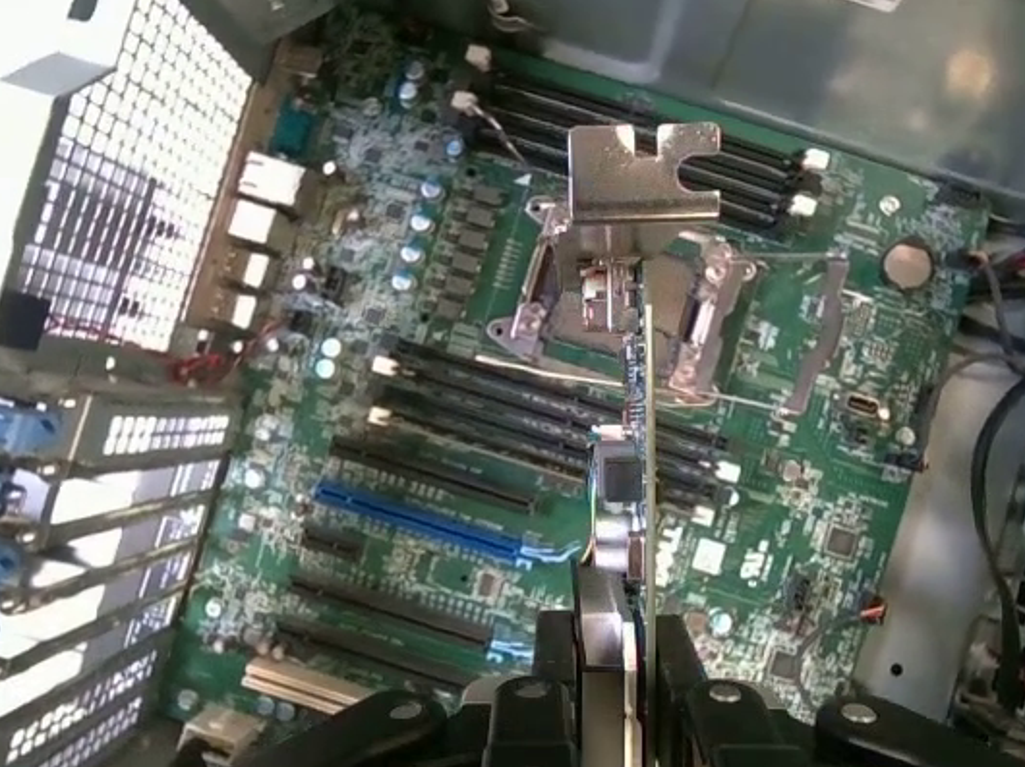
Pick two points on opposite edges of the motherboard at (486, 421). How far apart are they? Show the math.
Actual span ≈ 28.9 cm
Endpoints: (246, 359), (896, 527)
Span in pixels = √((896 − 246)² + (527 − 359)²) = 671 px
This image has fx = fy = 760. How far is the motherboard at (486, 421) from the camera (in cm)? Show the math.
Distance from the camera = focal length × actual span / span in pixels = 760 × 28.9 / 671 = 32.7 cm
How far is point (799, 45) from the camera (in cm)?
26.3
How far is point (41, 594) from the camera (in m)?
0.226
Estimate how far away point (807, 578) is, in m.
0.323
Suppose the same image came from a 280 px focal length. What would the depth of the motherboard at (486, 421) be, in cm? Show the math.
Distance from the camera = focal length × actual span / span in pixels = 280 × 28.9 / 671 = 12.1 cm
